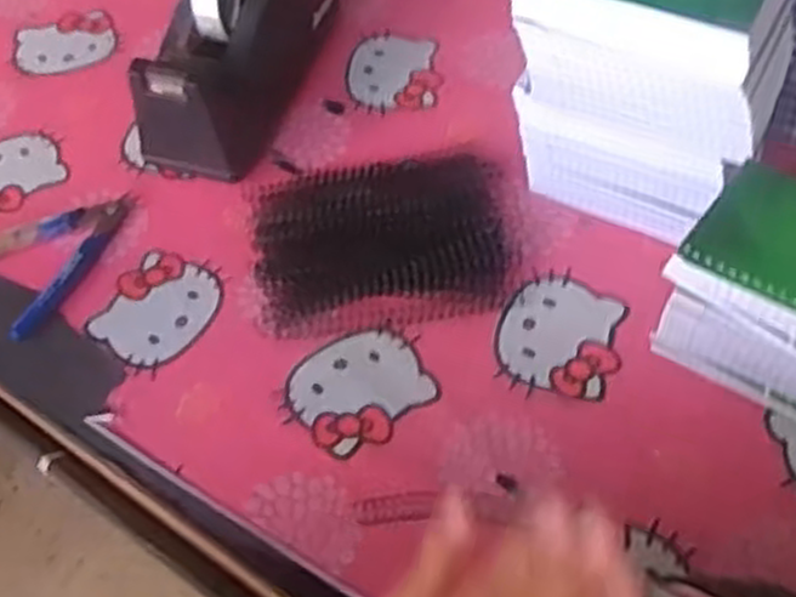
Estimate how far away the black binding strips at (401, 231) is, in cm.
61.6
